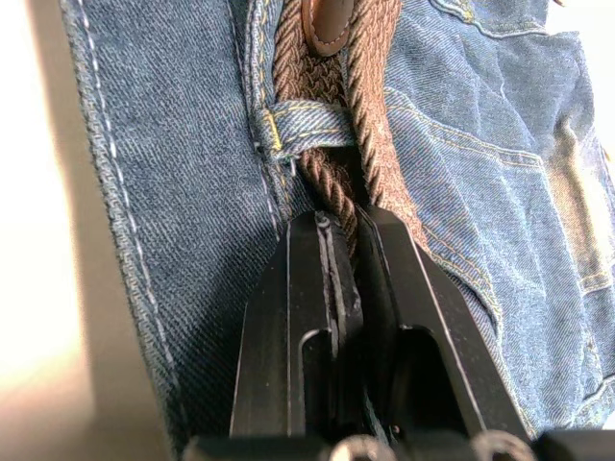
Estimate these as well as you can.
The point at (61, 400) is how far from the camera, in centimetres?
6.7 cm
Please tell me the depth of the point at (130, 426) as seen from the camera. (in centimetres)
7.1 cm
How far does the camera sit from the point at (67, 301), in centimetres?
7.1 cm
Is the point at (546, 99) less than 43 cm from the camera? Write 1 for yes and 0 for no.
1
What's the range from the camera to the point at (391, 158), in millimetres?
108 mm
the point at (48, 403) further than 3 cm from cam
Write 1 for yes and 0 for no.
1
